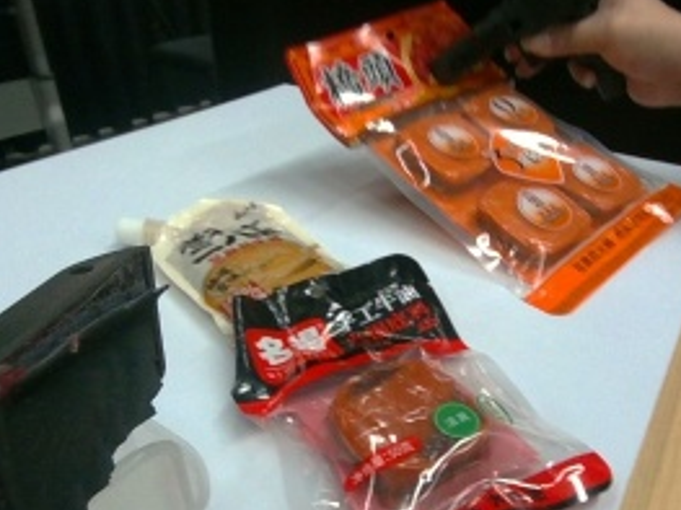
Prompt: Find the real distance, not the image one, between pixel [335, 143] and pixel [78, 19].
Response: Looks like 82.1 inches.

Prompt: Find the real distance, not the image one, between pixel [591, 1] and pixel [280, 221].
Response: Looks like 10.1 inches.

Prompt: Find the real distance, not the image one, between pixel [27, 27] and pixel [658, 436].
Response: Looks like 72.1 inches.

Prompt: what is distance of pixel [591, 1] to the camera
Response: It's roughly 14.4 inches from the lens.

